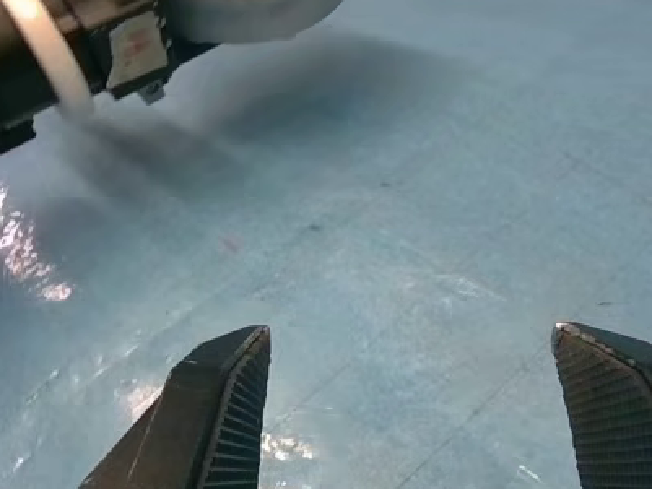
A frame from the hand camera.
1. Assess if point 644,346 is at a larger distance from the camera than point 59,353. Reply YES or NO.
NO
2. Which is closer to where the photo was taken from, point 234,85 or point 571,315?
point 571,315
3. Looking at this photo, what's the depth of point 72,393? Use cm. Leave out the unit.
18.9
